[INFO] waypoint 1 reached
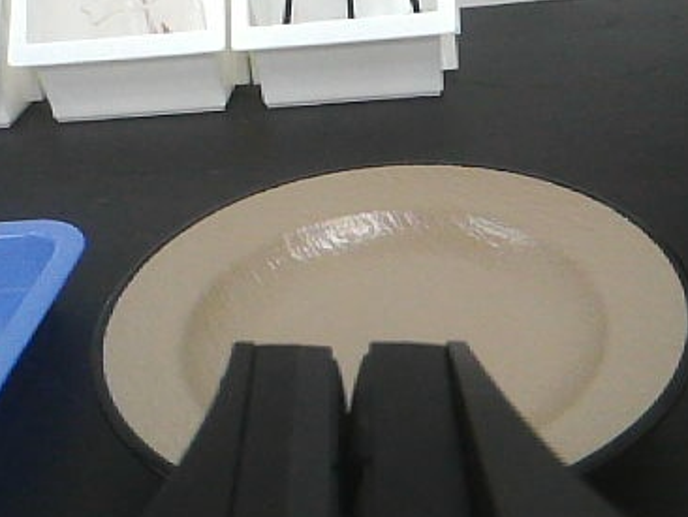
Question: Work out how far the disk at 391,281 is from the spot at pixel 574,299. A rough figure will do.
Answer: 3 in

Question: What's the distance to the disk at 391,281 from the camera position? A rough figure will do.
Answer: 16 in

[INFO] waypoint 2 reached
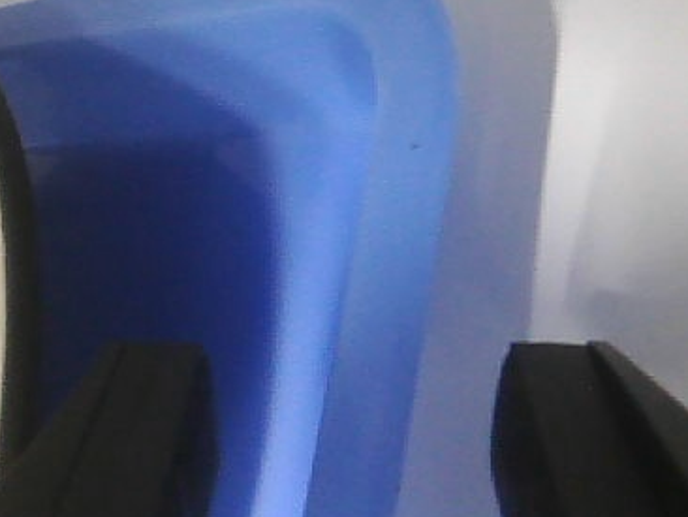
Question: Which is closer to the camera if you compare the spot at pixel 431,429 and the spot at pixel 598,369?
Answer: the spot at pixel 598,369

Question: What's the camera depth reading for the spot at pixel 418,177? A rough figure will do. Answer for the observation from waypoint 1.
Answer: 18 in

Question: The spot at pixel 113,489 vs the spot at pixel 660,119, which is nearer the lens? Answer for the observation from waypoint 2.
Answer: the spot at pixel 113,489

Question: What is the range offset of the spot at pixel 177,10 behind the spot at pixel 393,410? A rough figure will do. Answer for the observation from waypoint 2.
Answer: 2 in

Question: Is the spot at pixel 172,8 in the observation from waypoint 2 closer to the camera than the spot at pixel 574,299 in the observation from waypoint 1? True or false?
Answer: true

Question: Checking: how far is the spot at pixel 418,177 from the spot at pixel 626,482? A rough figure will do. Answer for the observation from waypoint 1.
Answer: 7 in

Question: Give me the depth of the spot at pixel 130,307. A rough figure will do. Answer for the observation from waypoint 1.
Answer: 15 in

